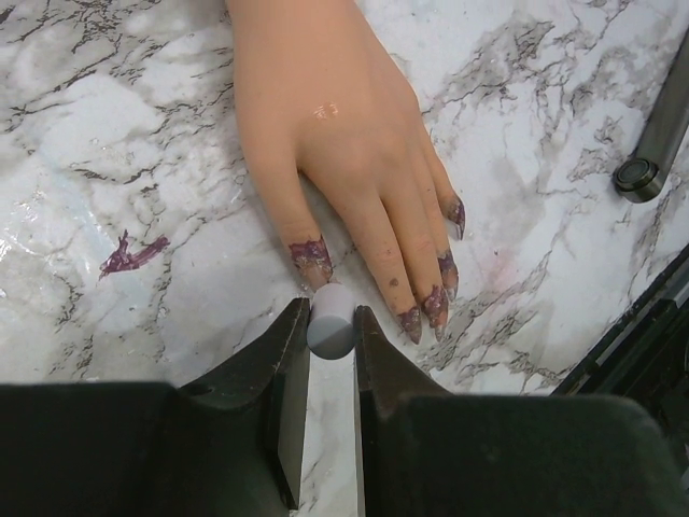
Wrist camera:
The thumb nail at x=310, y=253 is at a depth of 18.3 centimeters.
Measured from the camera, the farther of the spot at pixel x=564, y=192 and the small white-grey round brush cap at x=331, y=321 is the spot at pixel x=564, y=192.
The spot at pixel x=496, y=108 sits 25.3 centimeters from the camera.
